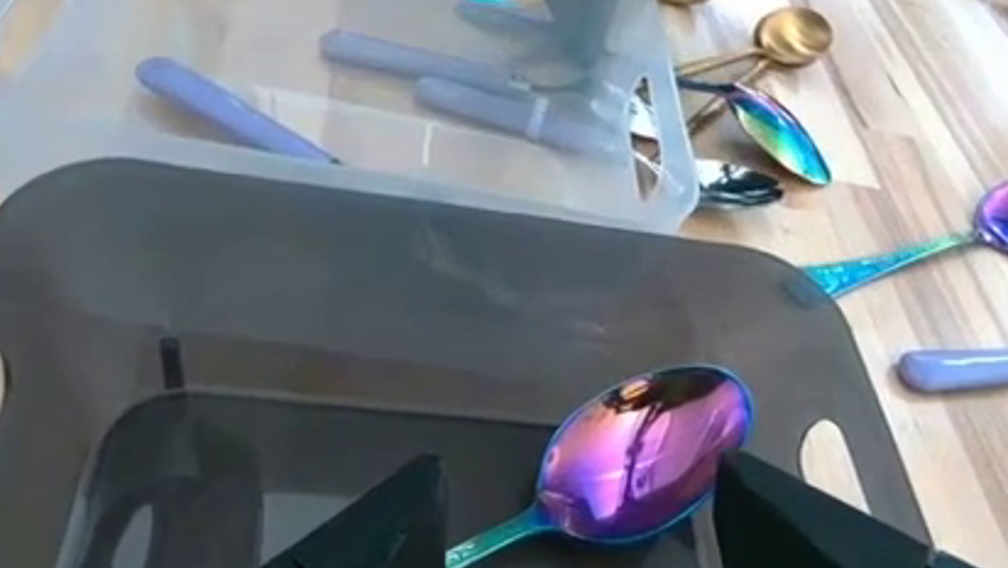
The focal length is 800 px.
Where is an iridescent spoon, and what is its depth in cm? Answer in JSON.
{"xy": [634, 451], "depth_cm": 20.7}
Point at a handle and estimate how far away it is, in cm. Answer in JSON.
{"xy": [933, 368], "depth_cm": 31.4}
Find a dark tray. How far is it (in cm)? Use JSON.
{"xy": [265, 336], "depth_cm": 21.8}
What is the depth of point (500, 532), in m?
0.22
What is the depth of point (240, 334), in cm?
21.6
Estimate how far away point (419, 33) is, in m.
0.37
